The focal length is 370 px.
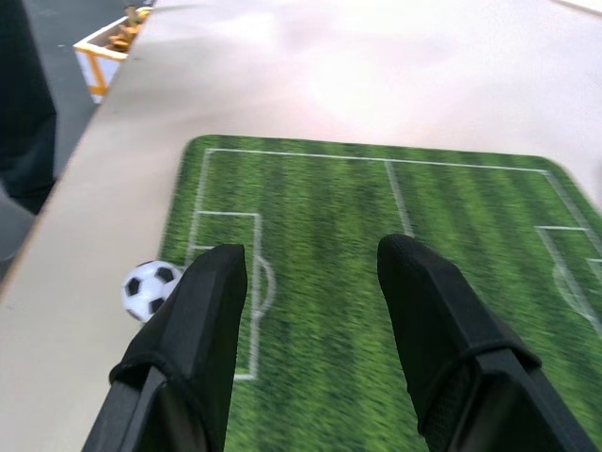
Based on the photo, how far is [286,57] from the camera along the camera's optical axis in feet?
0.956

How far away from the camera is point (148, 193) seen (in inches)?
7.34

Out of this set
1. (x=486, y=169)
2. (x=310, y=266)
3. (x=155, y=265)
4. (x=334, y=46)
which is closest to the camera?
(x=155, y=265)

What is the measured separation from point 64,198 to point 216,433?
0.159 meters

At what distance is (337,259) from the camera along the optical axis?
0.555 feet

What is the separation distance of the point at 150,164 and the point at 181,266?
0.071 meters

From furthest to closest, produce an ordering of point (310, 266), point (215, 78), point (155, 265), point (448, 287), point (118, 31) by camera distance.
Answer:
point (118, 31) → point (215, 78) → point (310, 266) → point (155, 265) → point (448, 287)

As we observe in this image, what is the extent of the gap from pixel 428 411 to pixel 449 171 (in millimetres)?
173

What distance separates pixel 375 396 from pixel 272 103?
0.621 feet

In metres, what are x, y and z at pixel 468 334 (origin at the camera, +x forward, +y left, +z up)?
(0.060, -0.028, -0.018)

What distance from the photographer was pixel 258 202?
18.7cm

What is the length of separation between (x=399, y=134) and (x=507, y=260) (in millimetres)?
104

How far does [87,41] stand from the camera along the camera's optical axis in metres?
1.069

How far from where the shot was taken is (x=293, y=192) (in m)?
0.194

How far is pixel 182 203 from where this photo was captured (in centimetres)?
18.2

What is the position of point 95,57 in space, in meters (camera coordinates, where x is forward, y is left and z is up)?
(1.085, 0.594, 0.494)

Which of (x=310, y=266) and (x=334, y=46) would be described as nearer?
(x=310, y=266)

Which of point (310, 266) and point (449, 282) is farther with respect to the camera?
point (310, 266)

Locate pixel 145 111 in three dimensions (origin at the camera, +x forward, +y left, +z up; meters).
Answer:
(0.229, 0.094, 0.071)

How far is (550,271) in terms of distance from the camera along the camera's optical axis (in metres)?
0.175

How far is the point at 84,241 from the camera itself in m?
0.165

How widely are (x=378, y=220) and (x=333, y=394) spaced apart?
8.8 centimetres

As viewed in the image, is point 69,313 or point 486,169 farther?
point 486,169
